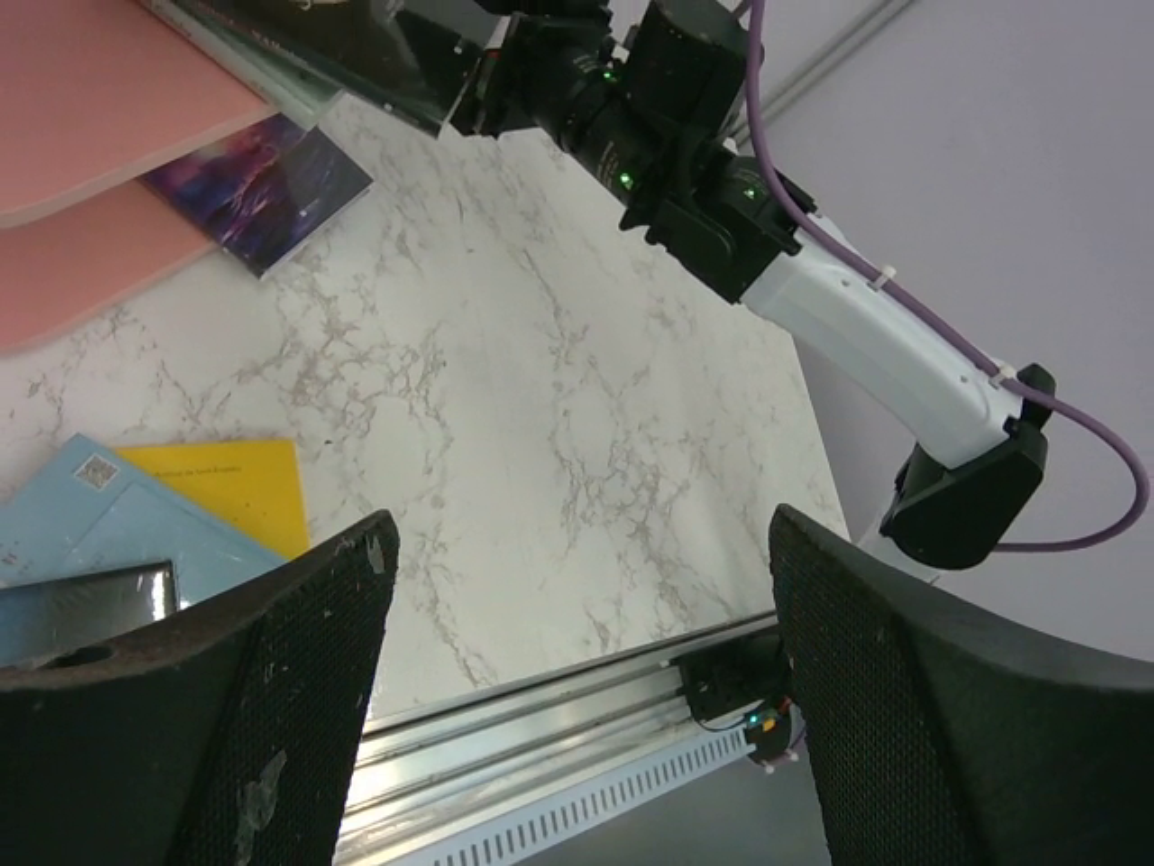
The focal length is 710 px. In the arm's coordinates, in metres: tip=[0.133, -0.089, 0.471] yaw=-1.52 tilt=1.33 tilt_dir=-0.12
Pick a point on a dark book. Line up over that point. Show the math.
Dark book: pixel (406, 55)
Spot straight below the gripper: (226, 669)
Offset right in the picture ≈ -0.006 m (measured parallel to the ground, though from here the point appears right of the landing spot)
Offset up in the picture ≈ 0.321 m
Picture right, in the arm's axes = (cos(yaw), sin(yaw)) = (cos(-1.52), sin(-1.52)) = (0.051, -0.999)
Picture up, in the arm's axes = (-sin(yaw), cos(yaw)) = (0.999, 0.051)
Move = offset right * picture right + offset up * picture up = -0.006 * (0.051, -0.999) + 0.321 * (0.999, 0.051) = (0.320, 0.022) m
New position = tip + move = (0.133, -0.089) + (0.320, 0.022) = (0.453, -0.067) m
Length of the move = sqrt(0.320^2 + 0.022^2) = 0.321 m
Lined up to begin with (within 0.02 m)? 0.321 >= 0.02, so no
